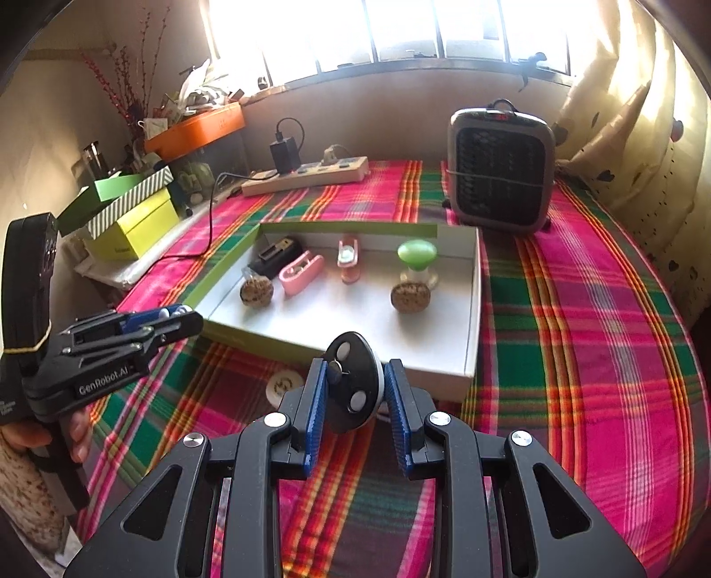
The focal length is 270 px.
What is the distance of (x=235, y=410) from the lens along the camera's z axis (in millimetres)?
174

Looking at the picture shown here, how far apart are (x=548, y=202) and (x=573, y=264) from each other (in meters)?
0.069

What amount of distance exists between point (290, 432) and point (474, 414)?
0.120 metres

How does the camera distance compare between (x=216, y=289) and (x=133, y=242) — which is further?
(x=133, y=242)

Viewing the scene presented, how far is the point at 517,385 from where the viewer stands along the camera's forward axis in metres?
0.150

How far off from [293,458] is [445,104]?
0.601 m

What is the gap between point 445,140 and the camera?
48.1 cm

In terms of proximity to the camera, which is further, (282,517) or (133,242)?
(133,242)

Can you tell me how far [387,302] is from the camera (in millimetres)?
222

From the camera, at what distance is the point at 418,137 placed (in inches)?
19.58

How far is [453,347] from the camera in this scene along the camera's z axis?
0.180 metres

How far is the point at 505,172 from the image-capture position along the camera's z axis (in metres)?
0.221

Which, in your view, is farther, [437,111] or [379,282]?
[437,111]

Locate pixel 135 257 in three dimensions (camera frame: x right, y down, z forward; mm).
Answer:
(-452, -84, 430)

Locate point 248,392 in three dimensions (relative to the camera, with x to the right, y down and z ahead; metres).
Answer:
(-0.078, 0.070, 0.184)

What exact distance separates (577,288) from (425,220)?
0.188 m

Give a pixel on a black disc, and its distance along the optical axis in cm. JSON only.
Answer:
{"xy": [353, 382], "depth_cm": 10.8}

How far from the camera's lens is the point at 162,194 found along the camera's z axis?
0.454 meters
